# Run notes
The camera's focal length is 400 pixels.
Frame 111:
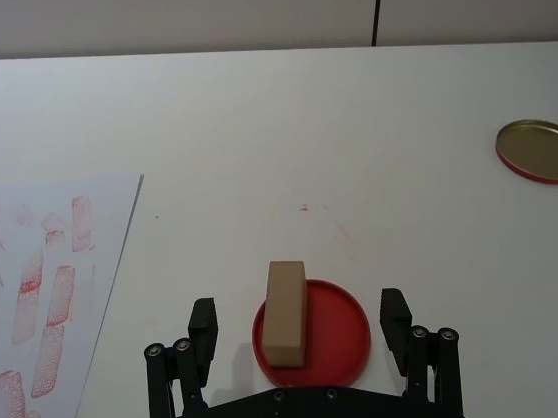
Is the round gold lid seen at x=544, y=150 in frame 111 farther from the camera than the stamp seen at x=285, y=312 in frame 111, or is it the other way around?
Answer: the round gold lid
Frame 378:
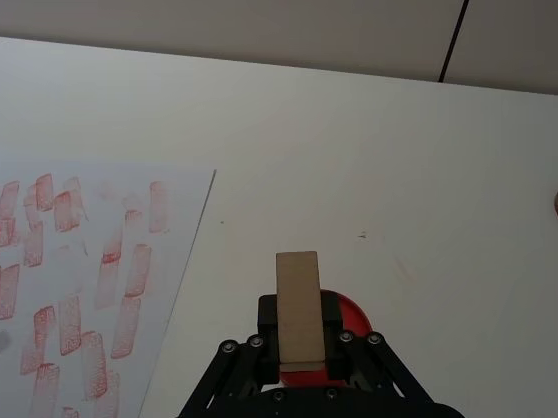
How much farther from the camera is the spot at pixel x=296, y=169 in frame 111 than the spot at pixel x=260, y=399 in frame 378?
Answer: 18.1 centimetres
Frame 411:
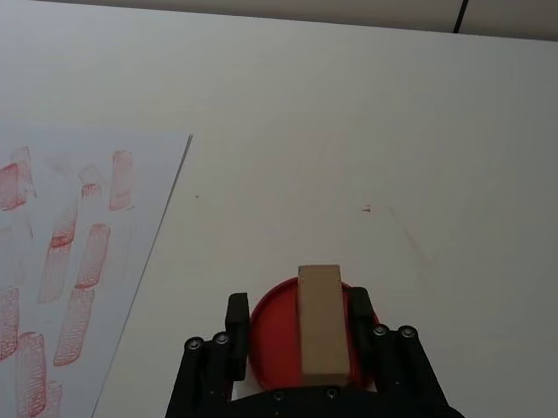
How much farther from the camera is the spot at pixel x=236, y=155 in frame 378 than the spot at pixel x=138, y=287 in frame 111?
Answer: 8.0 centimetres
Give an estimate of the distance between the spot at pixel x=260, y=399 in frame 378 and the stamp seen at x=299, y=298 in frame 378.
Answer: 5.1 centimetres
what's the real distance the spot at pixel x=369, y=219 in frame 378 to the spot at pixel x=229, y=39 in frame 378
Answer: 24.9 centimetres
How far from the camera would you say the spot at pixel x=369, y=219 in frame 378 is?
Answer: 28.8 centimetres
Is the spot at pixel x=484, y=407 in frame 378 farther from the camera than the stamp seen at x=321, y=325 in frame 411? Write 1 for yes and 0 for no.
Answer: 1
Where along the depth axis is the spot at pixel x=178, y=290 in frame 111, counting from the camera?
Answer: 24.7 centimetres
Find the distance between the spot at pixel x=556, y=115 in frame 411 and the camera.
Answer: 26.3 centimetres
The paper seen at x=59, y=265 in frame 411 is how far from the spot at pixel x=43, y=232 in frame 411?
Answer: 2.7 centimetres
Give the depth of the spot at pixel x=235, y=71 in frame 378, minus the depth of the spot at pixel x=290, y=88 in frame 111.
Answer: 5.6 centimetres
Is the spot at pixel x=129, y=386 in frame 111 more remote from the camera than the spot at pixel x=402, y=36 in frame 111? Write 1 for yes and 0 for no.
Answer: 0
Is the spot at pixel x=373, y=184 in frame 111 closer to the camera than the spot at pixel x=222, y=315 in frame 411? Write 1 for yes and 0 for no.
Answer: 0
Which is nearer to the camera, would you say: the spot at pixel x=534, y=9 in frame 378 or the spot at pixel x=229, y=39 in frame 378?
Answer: the spot at pixel x=534, y=9 in frame 378
